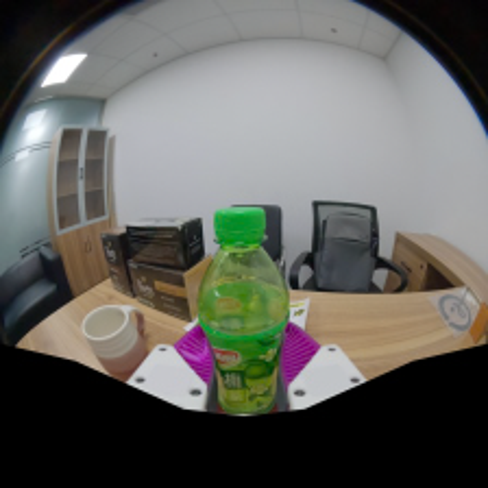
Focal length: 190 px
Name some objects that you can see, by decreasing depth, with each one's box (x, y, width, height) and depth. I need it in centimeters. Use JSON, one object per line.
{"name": "black mesh office chair", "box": [233, 205, 52, 72], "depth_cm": 118.5}
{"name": "black mesh office chair", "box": [290, 200, 117, 92], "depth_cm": 84.7}
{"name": "black cardboard box", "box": [100, 227, 35, 69], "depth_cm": 32.2}
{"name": "black cardboard box", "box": [129, 257, 82, 63], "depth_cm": 29.3}
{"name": "black cardboard box", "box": [126, 218, 79, 52], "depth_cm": 27.0}
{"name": "white pink mug", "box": [83, 305, 65, 70], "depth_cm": 15.3}

